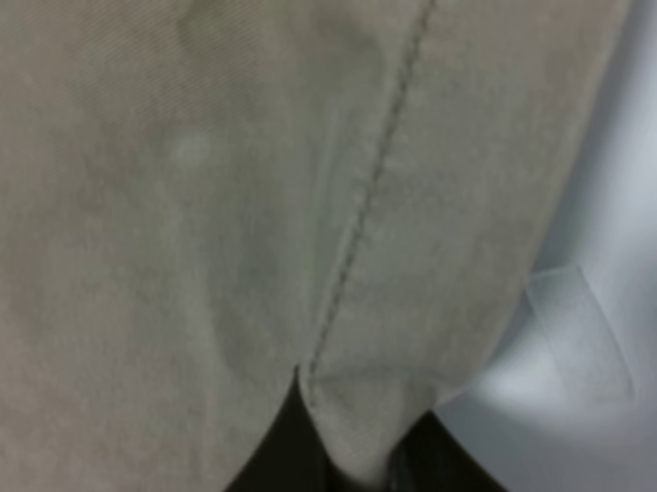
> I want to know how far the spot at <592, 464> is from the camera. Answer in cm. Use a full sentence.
Measured from the camera, the spot at <592, 464> is 11.2 cm away.
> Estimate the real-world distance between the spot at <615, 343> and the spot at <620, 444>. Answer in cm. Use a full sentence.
Measured point to point, the spot at <615, 343> and the spot at <620, 444> are 1.8 cm apart.
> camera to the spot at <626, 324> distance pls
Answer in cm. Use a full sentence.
The photo places the spot at <626, 324> at a depth of 10.8 cm.
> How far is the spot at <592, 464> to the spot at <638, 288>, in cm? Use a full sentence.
A straight line from the spot at <592, 464> to the spot at <638, 288> would be 3.3 cm long.
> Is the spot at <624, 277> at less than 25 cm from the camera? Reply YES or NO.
YES
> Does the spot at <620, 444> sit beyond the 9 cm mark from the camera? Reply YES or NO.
YES
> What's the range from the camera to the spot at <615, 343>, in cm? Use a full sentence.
Relative to the camera, the spot at <615, 343> sits at a depth of 10.9 cm.
